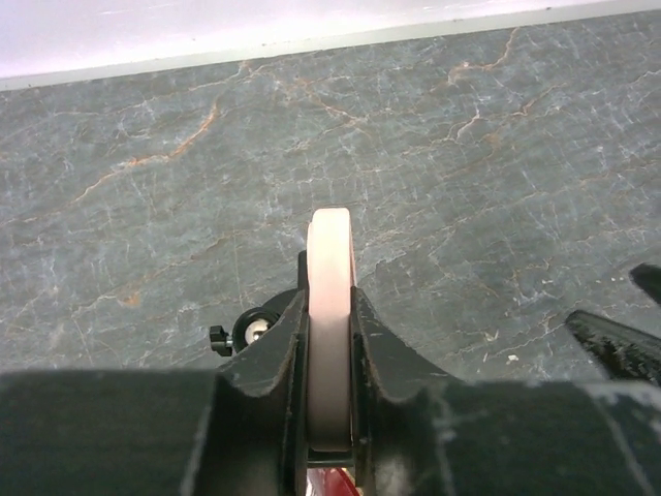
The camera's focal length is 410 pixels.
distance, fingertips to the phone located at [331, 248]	3.3 centimetres
